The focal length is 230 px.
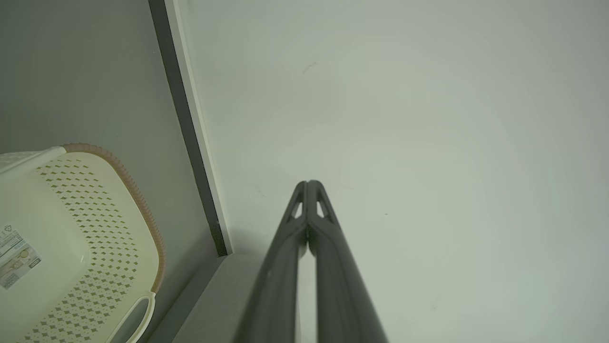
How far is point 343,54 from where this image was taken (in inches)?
14.37

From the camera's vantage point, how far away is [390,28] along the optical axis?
1.166ft

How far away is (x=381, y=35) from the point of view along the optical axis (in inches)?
14.03

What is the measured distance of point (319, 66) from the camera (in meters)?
0.37

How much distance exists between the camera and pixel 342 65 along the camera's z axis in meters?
0.37
